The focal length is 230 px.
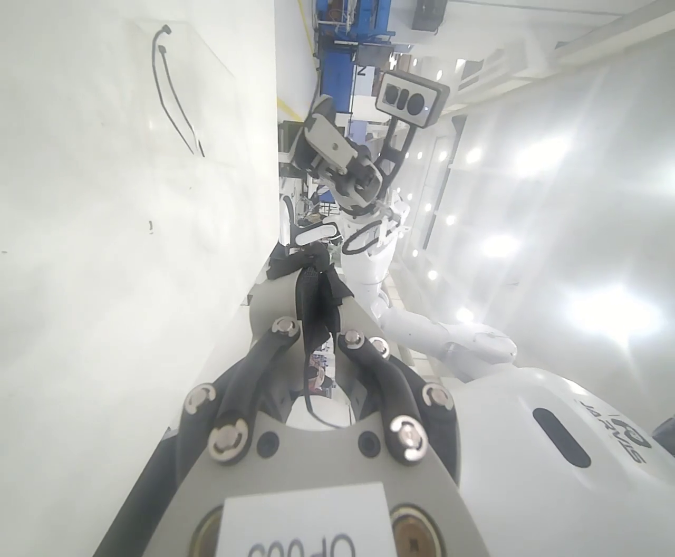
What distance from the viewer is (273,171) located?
2.042 ft

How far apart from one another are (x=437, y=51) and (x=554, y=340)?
5.438 m

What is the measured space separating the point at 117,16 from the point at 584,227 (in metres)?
5.348

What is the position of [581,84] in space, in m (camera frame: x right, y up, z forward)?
(3.760, 2.814, 3.447)

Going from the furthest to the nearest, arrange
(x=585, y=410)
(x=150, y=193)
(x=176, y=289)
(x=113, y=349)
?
(x=585, y=410), (x=176, y=289), (x=150, y=193), (x=113, y=349)

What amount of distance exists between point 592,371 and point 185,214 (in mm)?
5425

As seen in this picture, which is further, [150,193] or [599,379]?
[599,379]

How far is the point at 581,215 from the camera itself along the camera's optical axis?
141.32 inches

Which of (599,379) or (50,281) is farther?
(599,379)

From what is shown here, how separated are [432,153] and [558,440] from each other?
7.016 metres

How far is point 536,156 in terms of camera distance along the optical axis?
3957 millimetres

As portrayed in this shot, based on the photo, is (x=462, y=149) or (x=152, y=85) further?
(x=462, y=149)

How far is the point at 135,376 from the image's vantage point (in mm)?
210

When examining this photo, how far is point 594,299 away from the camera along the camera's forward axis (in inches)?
137.87

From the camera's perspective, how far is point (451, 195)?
18.061ft

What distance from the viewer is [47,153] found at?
134mm

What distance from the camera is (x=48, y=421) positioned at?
146 mm

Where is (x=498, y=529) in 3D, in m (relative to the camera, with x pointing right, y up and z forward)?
(0.192, -0.278, 0.259)

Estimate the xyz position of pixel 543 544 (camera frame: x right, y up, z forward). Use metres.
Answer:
(0.227, -0.278, 0.244)

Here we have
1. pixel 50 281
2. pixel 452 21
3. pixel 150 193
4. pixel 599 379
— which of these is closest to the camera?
pixel 50 281

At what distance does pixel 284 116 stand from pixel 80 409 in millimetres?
3633

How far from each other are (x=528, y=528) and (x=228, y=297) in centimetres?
46.8

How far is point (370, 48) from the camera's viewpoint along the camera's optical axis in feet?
14.747
